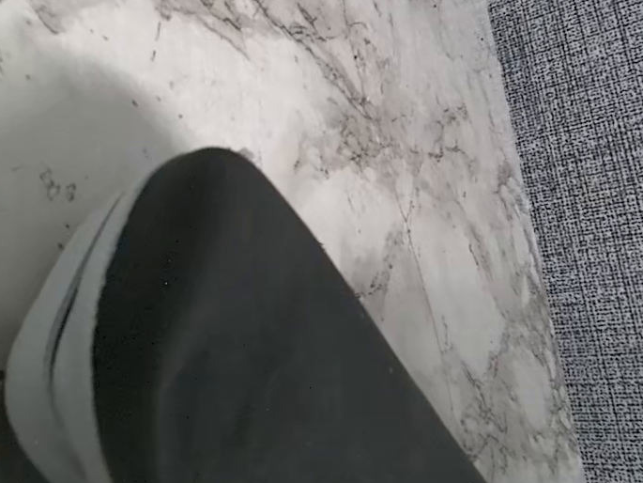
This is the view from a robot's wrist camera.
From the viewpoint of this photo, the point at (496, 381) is 0.416 m away.
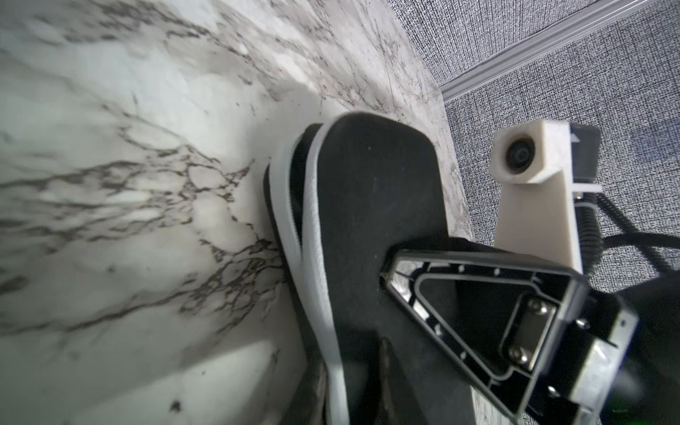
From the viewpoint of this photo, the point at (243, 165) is 0.089 m away.
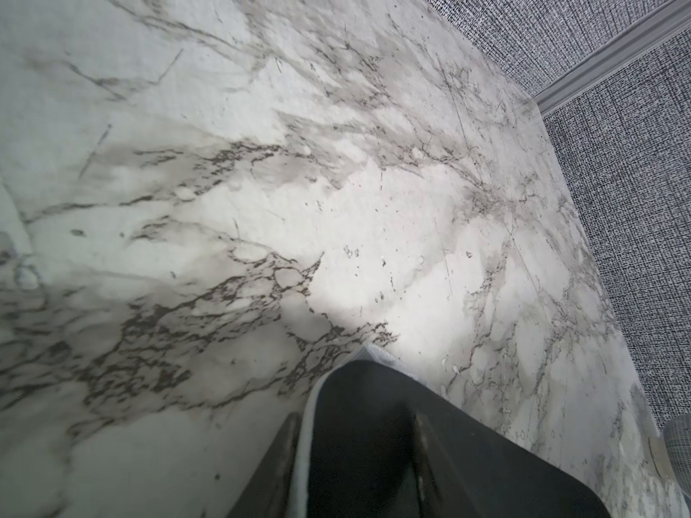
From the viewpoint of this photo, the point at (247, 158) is 0.124 m away.
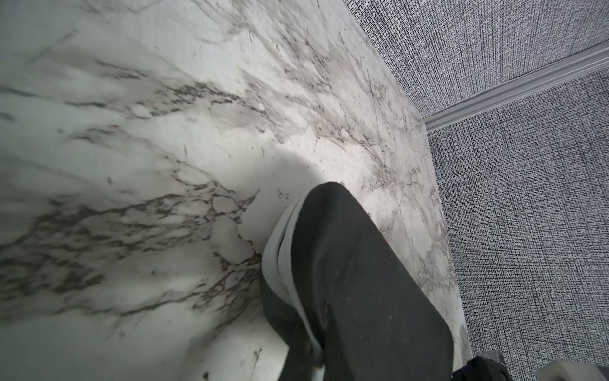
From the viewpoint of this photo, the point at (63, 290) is 0.061 m away.
